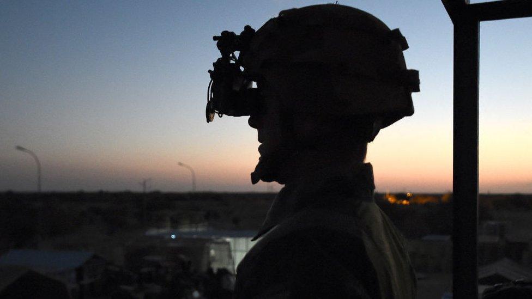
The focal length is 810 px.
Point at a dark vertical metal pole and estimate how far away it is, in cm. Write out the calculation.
Location: (465, 155)
Edges: (465, 9), (465, 297)
Size in the image = 297 - 9 = 288 px
True size ≈ 62.7 cm
Depth = focal length × true size / size in the image = 810 × 62.7 / 288 = 176.3 cm
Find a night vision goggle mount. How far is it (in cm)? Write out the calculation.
Location: (231, 78)
Edges: (229, 115), (234, 34)
Size in the image = √((234 - 229)² + (115 - 34)²) = 81 px
True size ≈ 14.2 cm
Depth = focal length × true size / size in the image = 810 × 14.2 / 81 = 142.0 cm
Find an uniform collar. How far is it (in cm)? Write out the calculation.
Location: (320, 192)
Edges: (252, 239), (373, 174)
Size in the image = √((373 - 252)² + (239 - 174)²) = 137 px
True size ≈ 20.9 cm
Depth = focal length × true size / size in the image = 810 × 20.9 / 137 = 123.6 cm
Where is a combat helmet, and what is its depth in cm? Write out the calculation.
Location: (336, 63)
Edges: (254, 34), (418, 91)
Size in the image = √((418 - 254)² + (91 - 34)²) = 174 px
True size ≈ 27.3 cm
Depth = focal length × true size / size in the image = 810 × 27.3 / 174 = 127.1 cm
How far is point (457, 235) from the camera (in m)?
1.769
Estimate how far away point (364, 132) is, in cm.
131.4
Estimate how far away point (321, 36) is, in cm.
127.1
